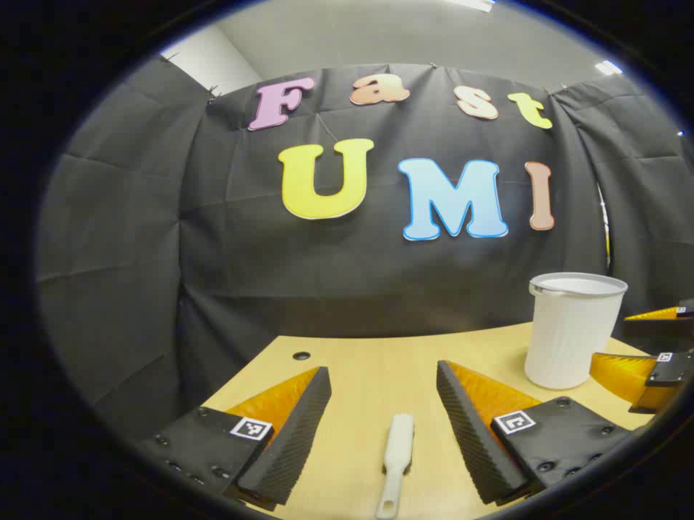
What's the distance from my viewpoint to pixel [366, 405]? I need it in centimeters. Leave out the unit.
40.7
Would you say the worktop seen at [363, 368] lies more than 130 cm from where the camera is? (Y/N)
N
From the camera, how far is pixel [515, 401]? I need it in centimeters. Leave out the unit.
6.9
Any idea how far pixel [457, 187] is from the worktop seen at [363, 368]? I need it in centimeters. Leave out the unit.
73.6
